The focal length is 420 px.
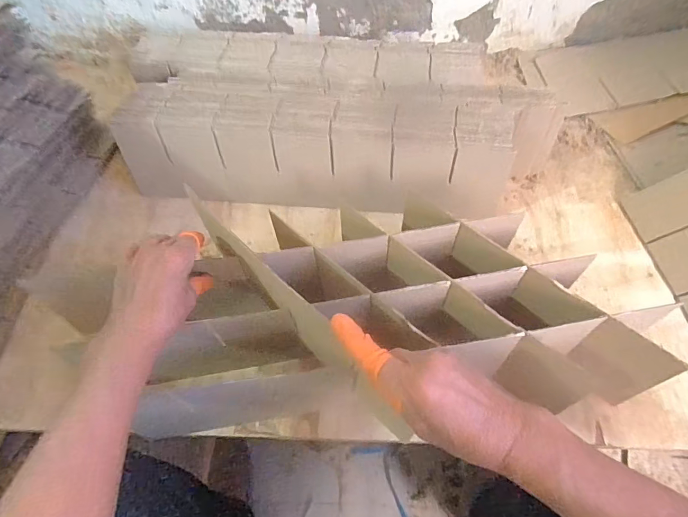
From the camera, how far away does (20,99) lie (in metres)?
0.543

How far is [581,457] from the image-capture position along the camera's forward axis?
0.892 ft

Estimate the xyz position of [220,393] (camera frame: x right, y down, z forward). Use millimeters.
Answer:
(-148, 162, 502)

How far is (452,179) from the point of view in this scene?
1.887ft

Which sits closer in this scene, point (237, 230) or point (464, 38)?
point (237, 230)

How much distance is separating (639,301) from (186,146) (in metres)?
0.652

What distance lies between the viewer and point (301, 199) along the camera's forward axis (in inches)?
25.96

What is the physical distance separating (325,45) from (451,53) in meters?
0.198

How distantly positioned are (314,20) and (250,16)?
0.122 metres

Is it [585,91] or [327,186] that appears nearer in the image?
[327,186]

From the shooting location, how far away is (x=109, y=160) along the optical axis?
720mm

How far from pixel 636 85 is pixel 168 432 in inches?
35.79

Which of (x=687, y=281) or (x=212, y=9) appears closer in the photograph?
(x=687, y=281)

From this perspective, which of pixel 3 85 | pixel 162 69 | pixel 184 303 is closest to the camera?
pixel 184 303

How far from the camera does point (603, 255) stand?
0.579 meters

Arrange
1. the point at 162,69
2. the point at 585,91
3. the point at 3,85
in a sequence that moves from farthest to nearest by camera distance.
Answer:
the point at 585,91 > the point at 162,69 > the point at 3,85

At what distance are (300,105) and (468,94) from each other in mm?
236

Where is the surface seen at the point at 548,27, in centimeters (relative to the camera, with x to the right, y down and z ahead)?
(39.0, -43.9, 79.5)

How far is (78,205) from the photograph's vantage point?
26.52 inches

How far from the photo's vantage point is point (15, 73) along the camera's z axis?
1.729 ft

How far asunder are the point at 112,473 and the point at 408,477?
57.5 cm

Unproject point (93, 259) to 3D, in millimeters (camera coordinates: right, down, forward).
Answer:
(-365, 1, 607)

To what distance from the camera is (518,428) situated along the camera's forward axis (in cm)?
28.6
